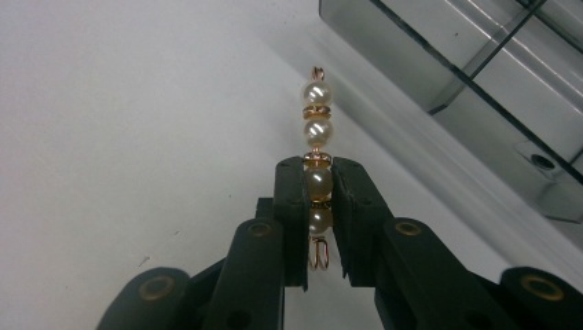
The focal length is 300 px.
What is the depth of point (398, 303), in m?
0.064
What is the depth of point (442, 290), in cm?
5.1
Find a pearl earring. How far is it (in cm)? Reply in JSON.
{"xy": [316, 92], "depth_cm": 9.9}
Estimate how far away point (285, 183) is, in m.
0.086
